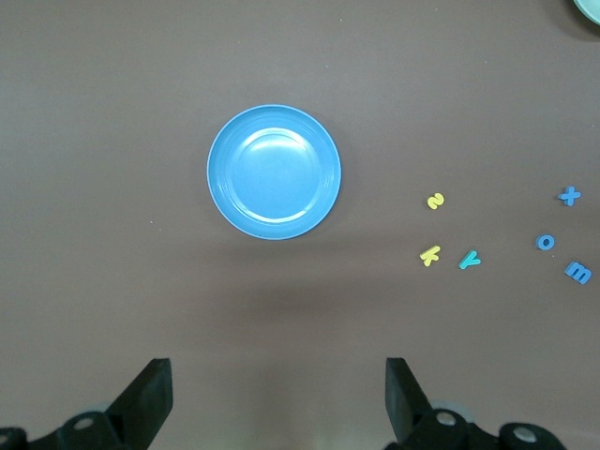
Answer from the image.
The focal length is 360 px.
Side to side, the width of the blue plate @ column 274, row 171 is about 19.7 cm.
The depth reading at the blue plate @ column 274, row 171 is 55.3 cm.
